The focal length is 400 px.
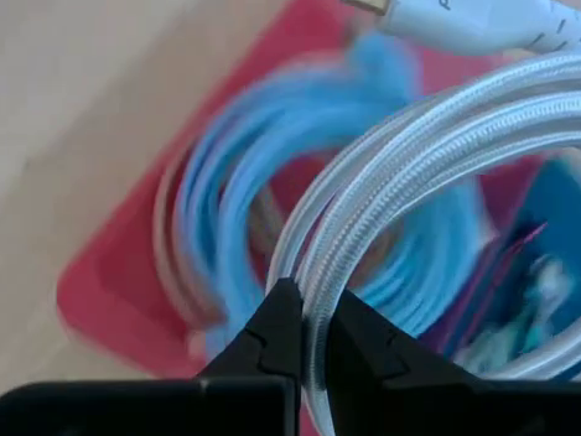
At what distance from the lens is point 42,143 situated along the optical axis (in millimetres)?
201

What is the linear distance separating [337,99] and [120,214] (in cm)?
13.2

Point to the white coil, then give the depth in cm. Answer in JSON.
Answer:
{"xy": [317, 275], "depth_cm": 8.9}

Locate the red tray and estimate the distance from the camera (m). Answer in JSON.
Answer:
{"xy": [117, 281], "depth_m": 0.216}

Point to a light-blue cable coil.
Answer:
(239, 208)

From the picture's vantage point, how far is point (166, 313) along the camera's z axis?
0.746 ft

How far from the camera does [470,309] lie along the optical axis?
0.260 metres

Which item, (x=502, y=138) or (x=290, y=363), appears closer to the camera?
(x=290, y=363)

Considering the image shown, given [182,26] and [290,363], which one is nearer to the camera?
[290,363]

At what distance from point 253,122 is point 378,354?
0.150 m

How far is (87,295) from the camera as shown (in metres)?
0.208

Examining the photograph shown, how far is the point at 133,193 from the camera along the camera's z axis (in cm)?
22.0

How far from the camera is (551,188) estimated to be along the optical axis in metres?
0.302

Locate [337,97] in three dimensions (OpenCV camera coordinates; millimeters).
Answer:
(23, -61, 205)

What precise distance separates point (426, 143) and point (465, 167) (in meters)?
0.012

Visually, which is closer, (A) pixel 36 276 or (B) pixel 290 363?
(B) pixel 290 363

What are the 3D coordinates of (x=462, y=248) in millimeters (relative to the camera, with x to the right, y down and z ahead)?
(83, 15, 199)

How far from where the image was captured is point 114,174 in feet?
0.710

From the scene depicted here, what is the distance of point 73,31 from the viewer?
0.686 feet

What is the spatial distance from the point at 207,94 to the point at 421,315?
17.3 cm
